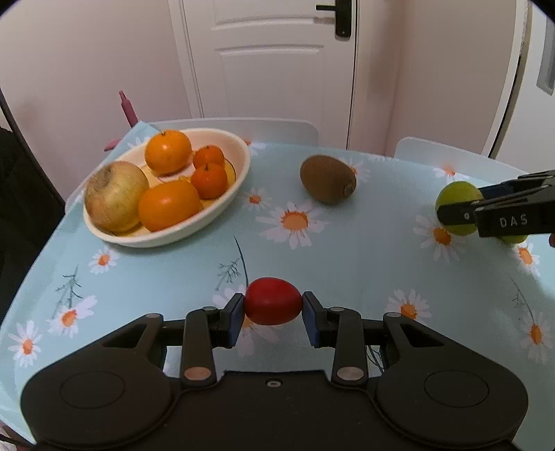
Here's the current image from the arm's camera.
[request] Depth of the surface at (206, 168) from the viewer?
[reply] ~0.250 metres
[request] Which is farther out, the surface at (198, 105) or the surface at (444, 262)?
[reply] the surface at (198, 105)
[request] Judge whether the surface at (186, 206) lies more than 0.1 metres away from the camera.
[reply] yes
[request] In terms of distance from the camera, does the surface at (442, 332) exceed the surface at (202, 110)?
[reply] no
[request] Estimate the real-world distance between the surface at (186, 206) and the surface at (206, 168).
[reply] ~0.059 metres
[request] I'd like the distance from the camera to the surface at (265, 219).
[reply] ~0.251 metres
